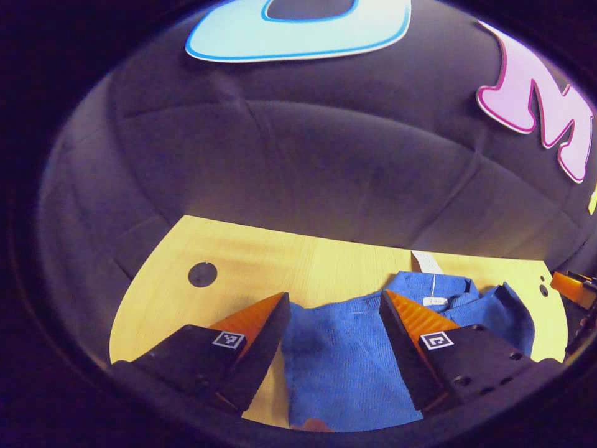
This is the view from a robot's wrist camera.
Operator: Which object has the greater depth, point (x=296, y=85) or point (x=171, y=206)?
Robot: point (x=171, y=206)
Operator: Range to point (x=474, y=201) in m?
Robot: 0.247 m
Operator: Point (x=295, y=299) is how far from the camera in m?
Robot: 0.278 m
